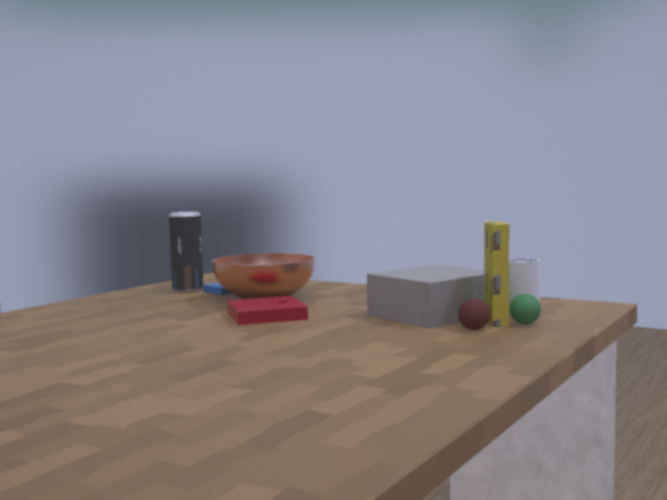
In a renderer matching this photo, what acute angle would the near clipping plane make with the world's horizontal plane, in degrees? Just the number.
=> 84
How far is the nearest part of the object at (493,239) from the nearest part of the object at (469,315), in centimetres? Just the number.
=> 1.0
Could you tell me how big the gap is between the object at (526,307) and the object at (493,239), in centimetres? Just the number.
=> 0.4
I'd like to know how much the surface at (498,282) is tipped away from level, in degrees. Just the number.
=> 90
